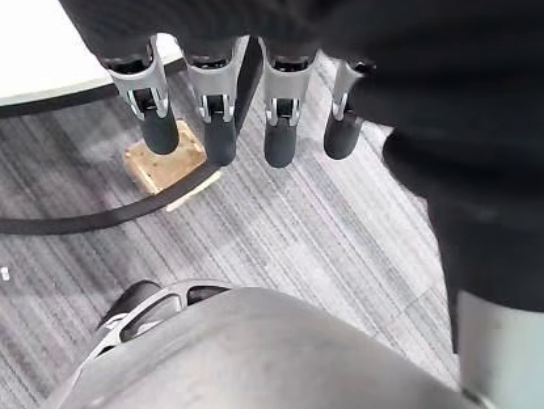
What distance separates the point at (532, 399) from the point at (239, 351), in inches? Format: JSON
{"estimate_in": 3.2}
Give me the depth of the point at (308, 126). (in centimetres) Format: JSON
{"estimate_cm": 65.3}
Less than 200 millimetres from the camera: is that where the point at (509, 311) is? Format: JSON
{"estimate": true}
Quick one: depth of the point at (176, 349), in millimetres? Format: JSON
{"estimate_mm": 147}
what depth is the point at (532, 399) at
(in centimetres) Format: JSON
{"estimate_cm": 7.6}
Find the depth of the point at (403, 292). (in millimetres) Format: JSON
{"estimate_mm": 615}
